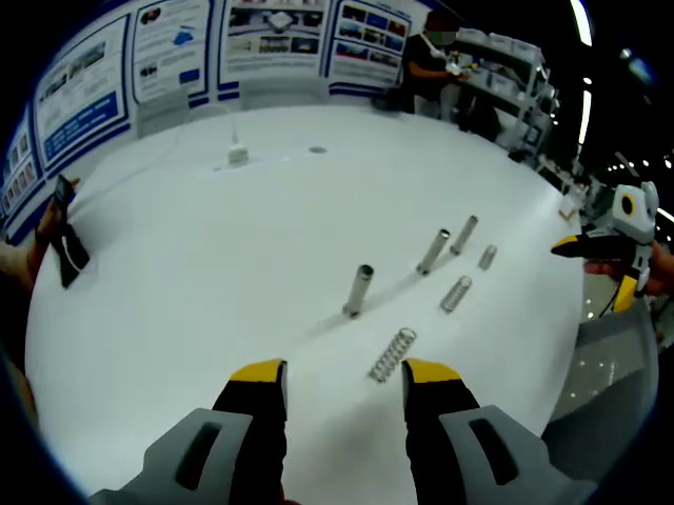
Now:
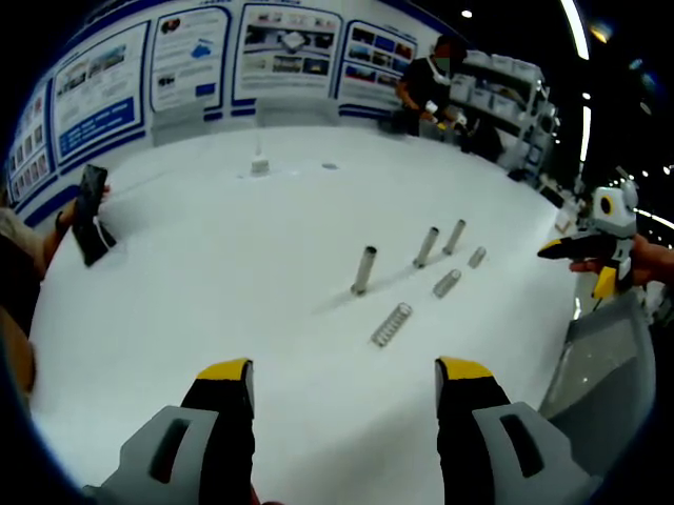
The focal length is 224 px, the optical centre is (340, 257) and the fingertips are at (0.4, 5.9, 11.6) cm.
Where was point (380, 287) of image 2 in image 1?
[378, 304]
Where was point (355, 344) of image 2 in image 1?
[350, 380]
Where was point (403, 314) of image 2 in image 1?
[407, 340]
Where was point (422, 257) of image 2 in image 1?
[428, 262]
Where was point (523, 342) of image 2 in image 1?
[535, 356]
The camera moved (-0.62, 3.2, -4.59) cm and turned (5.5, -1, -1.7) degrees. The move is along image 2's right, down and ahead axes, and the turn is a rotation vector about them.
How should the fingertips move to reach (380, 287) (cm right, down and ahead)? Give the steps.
Match in image 1: (378, 304)
Lens distortion: small
Without the rotation = (378, 304) rotated by (-5.5, 1, 1.7) degrees = (381, 328)
Parallax in y = 328 - 287 = 41 px
Pixels from centre = 328 - 257 = 71 px
Depth = (focal length * move down - pixels from centre * move ahead) / parallax = (224 * 3.2 - 71 * (-4.59)) / 41 = (716.8 - (-325.89)) / 41 = 1042.69 / 41 = 25.4 cm
Right of the camera: about 4.7 cm
Down from the camera: about 3.5 cm
From the fingertips = (right, down, depth) - fingertips = (4.7, 3.5, 25.4) - (0.4, 5.9, 11.6) = (4.3, -2.4, 13.8) cm
Between the fingers? no
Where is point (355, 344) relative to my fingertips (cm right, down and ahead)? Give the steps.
Match in image 1: (350, 380)
Lens distortion: too large to triangulate
Depth: about 19.1 cm
Right of the camera: about 1.4 cm
Down from the camera: about 7.8 cm
From the fingertips = (right, down, depth) - fingertips = (1.4, 7.8, 19.1) - (0.4, 5.9, 11.6) = (1.0, 1.9, 7.5) cm
Between the fingers? no
